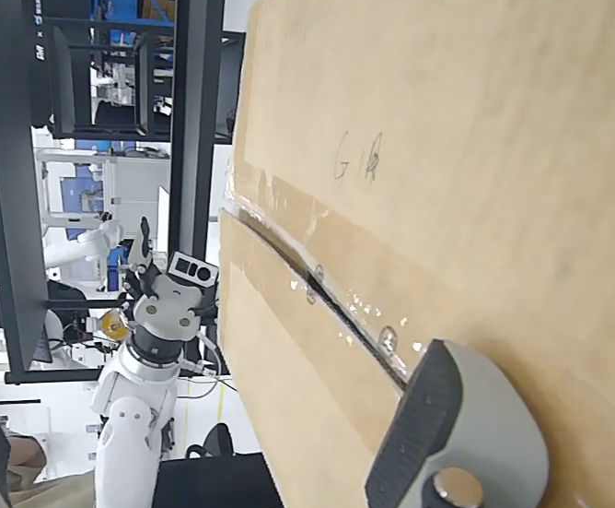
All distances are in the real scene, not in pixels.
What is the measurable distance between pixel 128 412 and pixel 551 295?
524 millimetres

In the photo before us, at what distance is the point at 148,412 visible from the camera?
51.7cm

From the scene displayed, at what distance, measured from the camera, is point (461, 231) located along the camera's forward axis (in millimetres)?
120

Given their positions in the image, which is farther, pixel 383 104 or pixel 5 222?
pixel 5 222

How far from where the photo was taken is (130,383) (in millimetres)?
506

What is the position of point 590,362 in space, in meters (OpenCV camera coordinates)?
(0.051, 0.020, 0.087)

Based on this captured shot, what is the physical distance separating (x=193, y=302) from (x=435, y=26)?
379 mm

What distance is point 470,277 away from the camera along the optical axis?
0.380 ft

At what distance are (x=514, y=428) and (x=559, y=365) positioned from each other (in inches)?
0.61

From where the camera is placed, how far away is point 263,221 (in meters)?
0.250

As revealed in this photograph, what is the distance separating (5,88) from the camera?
66.9 cm

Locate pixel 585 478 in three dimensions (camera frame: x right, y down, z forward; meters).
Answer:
(0.051, 0.041, 0.084)

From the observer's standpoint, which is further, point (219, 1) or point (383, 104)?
point (219, 1)

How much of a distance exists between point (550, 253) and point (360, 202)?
7.4 cm

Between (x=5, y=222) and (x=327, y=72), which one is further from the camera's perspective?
(x=5, y=222)

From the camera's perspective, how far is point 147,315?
0.446 metres

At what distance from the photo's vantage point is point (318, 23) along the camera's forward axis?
0.636 ft

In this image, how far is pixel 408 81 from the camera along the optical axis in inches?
5.63

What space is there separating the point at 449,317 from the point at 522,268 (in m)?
0.024

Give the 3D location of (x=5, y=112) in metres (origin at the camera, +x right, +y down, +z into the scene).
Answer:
(-0.481, -0.231, 0.669)

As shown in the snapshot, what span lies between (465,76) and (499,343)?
0.070 metres
